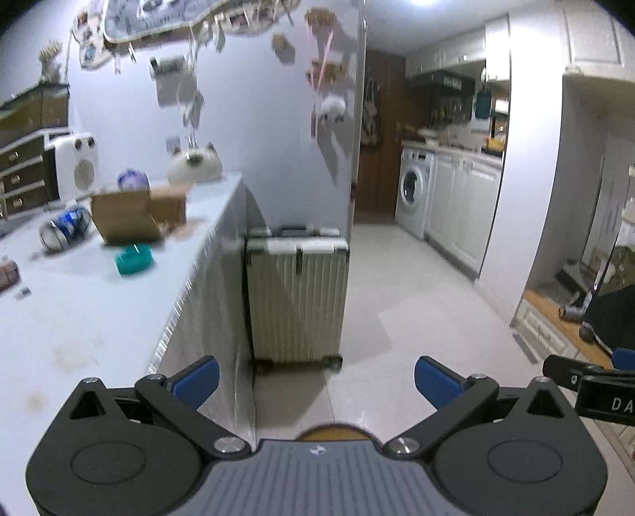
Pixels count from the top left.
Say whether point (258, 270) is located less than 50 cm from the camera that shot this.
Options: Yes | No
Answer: No
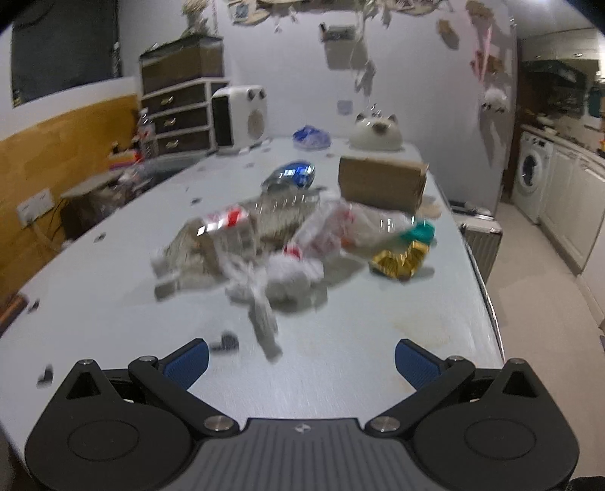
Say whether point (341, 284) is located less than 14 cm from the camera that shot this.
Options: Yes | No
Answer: No
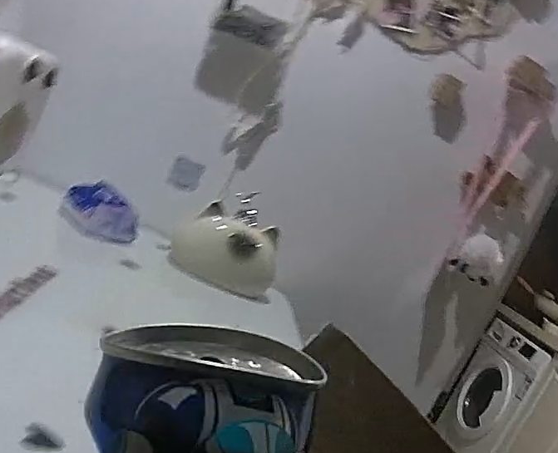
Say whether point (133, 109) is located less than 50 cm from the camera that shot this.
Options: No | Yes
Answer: No
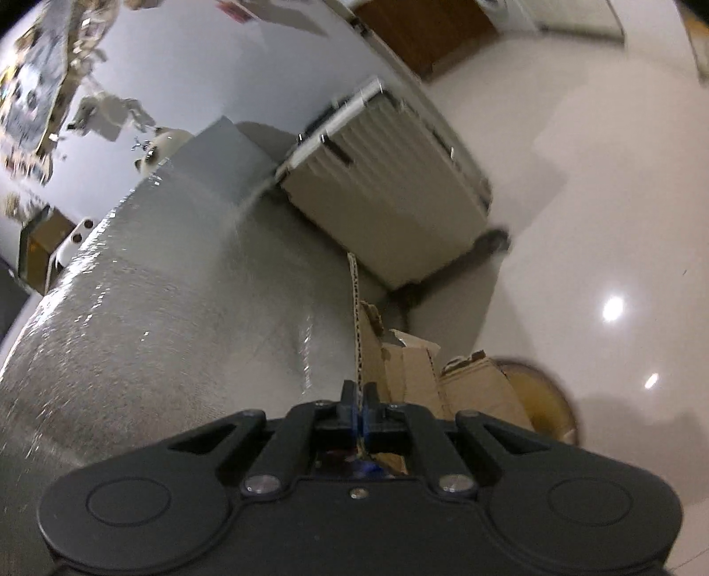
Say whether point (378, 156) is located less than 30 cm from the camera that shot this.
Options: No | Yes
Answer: No
